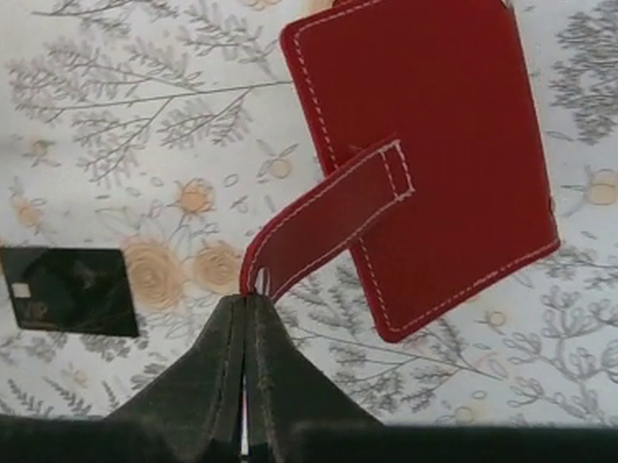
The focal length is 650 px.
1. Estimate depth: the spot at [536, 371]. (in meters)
Close to 0.302 meters.
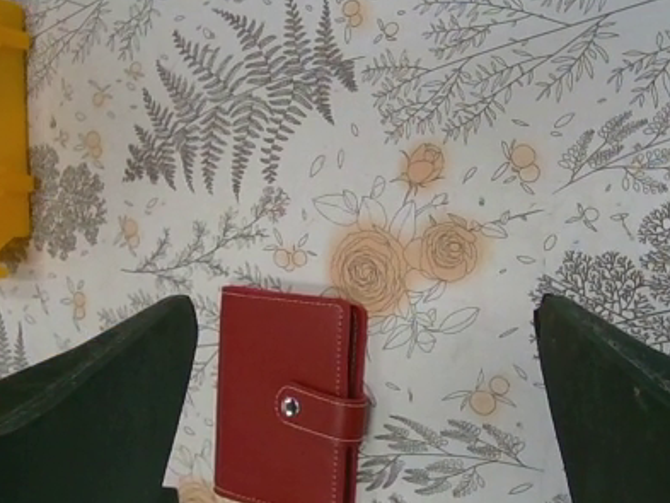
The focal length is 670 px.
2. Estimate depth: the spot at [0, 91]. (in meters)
Close to 0.412 meters.
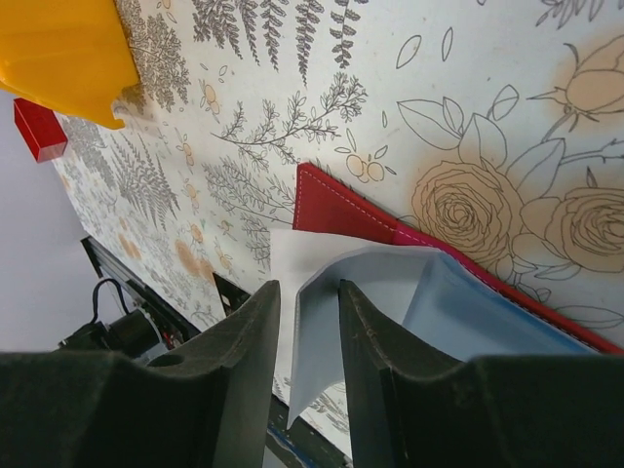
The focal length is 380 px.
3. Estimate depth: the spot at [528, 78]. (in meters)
Close to 0.101 meters.
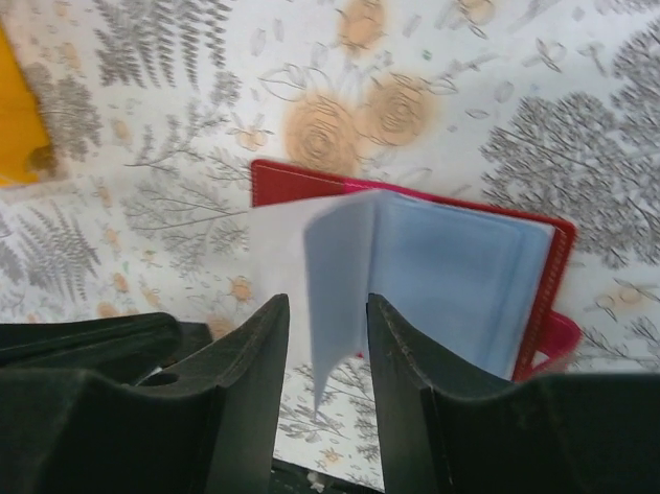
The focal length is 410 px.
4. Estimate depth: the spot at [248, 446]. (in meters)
Close to 0.081 meters.
